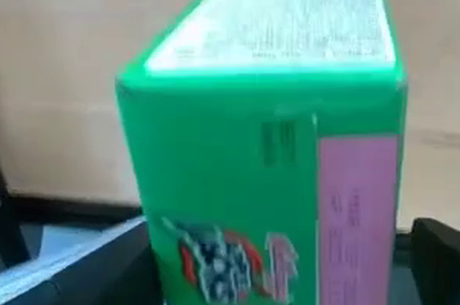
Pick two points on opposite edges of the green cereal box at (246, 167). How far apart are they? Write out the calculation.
Real size ~ 3.8 cm
Edge pixels: (133, 167), (399, 167)
Apparent size = 399 - 133 = 266 px
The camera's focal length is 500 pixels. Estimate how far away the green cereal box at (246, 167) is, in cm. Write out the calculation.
Depth = focal length * real size / apparent size = 500 * 3.8 / 266 = 7.1 cm
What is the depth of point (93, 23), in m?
0.20
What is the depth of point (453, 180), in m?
0.20
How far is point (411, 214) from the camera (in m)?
0.21
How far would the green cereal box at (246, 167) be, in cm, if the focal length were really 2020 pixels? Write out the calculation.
Depth = focal length * real size / apparent size = 2020 * 3.8 / 266 = 28.9 cm
